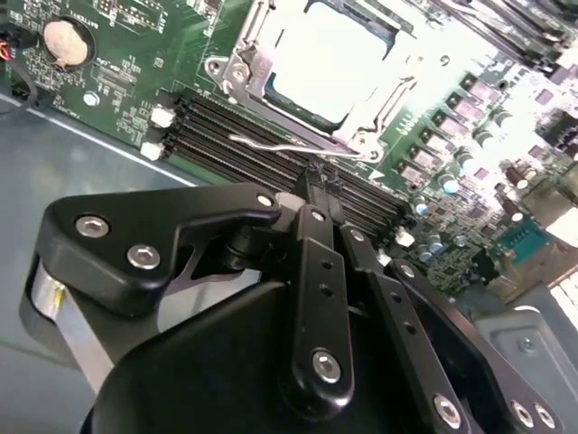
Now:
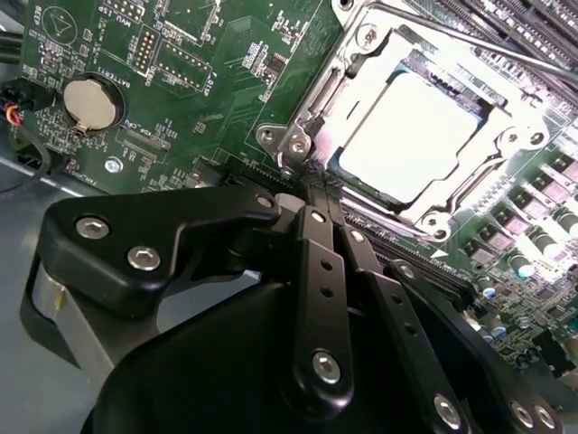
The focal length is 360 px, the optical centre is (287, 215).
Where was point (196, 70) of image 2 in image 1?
[150, 11]
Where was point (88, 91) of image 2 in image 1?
[63, 31]
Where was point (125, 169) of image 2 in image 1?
[101, 102]
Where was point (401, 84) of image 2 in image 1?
[316, 12]
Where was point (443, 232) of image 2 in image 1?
[376, 153]
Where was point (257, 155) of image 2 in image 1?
[208, 86]
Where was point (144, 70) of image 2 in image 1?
[107, 12]
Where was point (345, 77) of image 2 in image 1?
[269, 9]
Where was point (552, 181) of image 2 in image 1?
[461, 99]
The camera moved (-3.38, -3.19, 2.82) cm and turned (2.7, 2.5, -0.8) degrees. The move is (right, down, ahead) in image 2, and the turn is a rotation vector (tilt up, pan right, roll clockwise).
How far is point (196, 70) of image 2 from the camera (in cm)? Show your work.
In image 1: (150, 11)
Lens distortion: small
Without the rotation = (150, 11) rotated by (-2.7, -2.5, 0.8) degrees = (138, 28)
Shift in x = 138 - 196 = -58 px
Pixels from centre = 138 - 287 = -149 px
Depth = (focal length * move right - pixels from centre * move ahead) / shift = (360 * (-3.38) - (-149) * 2.82) / (-58) = (-1216.8 - (-420.18)) / (-58) = -796.62 / (-58) = 13.7 cm
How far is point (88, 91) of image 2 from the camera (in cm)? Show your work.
In image 1: (63, 31)
Lens distortion: small
Without the rotation = (63, 31) rotated by (-2.7, -2.5, 0.8) degrees = (49, 44)
Shift in y = 44 - 91 = -47 px
Pixels from centre = 44 - 215 = -171 px
Depth = (focal length * move down - pixels from centre * move ahead) / shift = (360 * (-3.19) - (-171) * 2.82) / (-47) = (-1148.4 - (-482.22)) / (-47) = -666.18 / (-47) = 14.2 cm
